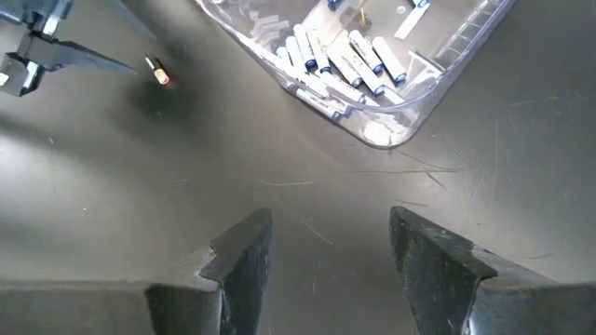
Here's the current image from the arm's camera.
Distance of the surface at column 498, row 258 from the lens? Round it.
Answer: 0.07 m
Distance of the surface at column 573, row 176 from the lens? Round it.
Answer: 0.21 m
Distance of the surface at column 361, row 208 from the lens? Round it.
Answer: 0.25 m
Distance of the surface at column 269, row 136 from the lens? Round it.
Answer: 0.29 m
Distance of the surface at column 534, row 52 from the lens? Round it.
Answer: 0.24 m
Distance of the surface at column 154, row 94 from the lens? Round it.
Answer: 0.35 m
